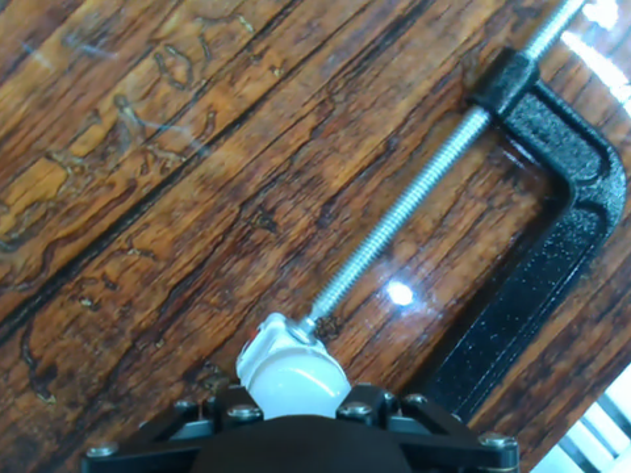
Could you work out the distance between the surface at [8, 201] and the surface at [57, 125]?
5.3 centimeters
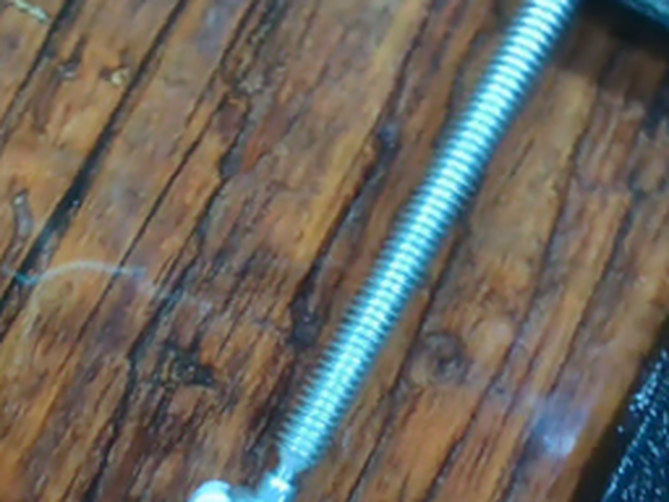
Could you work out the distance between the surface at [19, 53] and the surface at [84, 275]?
6.8 centimeters
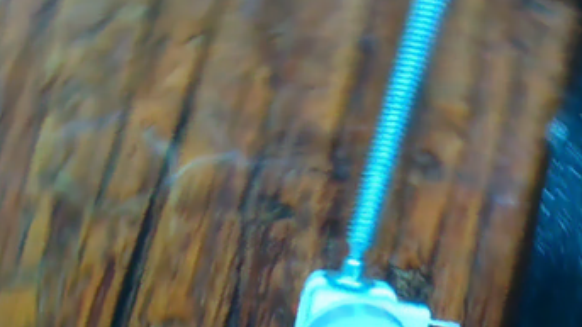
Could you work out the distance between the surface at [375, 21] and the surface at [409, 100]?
4.2 centimeters
